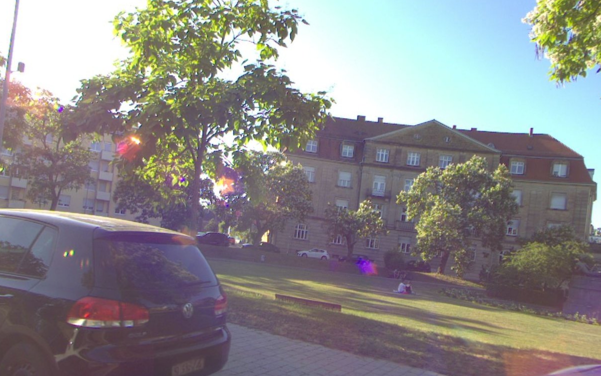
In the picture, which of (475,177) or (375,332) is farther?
(475,177)

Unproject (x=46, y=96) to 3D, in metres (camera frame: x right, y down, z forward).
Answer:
(-22.38, -7.70, 43.17)

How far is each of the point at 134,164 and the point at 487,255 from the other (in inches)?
2148

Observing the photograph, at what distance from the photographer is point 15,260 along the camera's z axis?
3.41m

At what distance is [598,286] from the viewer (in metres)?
39.5

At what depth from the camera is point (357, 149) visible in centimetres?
7375

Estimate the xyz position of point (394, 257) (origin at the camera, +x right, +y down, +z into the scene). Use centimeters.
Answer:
(993, 716, 5260)

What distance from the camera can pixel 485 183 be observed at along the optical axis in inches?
2116

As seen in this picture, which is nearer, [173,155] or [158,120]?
[158,120]

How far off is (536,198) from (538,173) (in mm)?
3313

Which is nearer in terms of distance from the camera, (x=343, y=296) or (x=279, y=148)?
(x=279, y=148)

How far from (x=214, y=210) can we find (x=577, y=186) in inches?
1932

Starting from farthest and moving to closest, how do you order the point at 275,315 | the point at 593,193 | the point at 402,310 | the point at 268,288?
the point at 593,193
the point at 268,288
the point at 402,310
the point at 275,315

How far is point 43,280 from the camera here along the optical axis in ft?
10.8

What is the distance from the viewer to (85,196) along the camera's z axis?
226 feet

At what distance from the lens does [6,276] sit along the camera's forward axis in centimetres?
332

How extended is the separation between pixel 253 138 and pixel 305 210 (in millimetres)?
36294

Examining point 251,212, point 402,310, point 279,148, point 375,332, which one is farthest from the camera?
point 251,212

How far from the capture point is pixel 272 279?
30185 mm

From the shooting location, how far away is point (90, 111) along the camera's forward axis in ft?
31.3

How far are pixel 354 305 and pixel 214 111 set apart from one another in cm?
1537

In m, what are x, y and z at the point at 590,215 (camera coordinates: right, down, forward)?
(40.04, 3.75, 70.55)

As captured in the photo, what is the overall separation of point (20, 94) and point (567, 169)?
6915 centimetres
